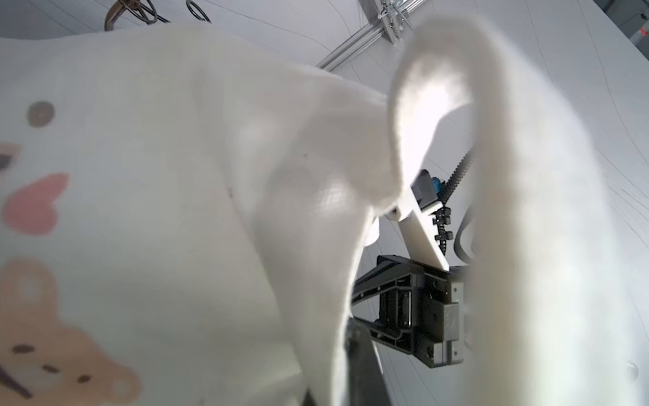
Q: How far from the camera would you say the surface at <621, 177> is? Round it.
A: roughly 59cm
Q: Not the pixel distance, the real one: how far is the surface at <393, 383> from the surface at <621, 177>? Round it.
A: roughly 60cm
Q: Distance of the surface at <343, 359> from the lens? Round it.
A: roughly 8cm
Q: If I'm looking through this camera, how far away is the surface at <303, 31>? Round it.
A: roughly 70cm
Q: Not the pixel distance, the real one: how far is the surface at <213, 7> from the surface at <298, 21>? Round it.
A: roughly 18cm
